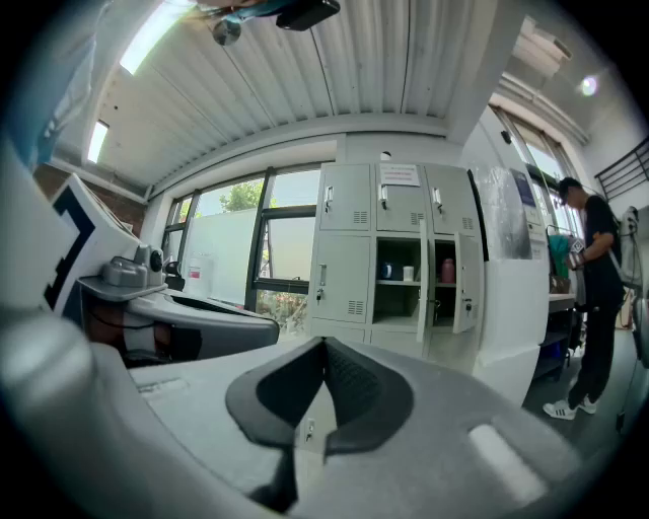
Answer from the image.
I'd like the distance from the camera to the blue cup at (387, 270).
746 mm
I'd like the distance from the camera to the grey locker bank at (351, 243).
756 mm
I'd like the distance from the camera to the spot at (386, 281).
723 mm
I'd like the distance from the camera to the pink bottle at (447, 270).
699 mm
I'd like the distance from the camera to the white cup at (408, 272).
732 mm
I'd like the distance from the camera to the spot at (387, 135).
1329 mm
